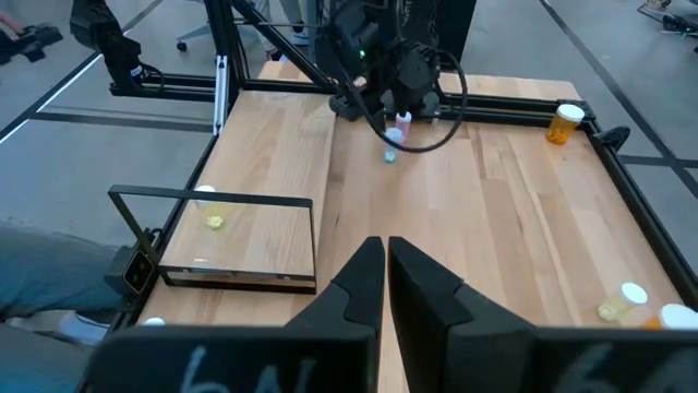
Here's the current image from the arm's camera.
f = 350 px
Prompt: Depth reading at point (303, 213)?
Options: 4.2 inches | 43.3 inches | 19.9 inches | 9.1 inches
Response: 19.9 inches

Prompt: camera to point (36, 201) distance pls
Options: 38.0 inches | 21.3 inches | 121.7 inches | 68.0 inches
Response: 68.0 inches

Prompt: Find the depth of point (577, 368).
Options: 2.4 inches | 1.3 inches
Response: 1.3 inches

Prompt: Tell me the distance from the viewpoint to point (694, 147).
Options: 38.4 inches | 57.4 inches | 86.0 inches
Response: 86.0 inches

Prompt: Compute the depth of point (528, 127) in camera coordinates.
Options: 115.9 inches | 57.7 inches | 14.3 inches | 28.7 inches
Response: 28.7 inches

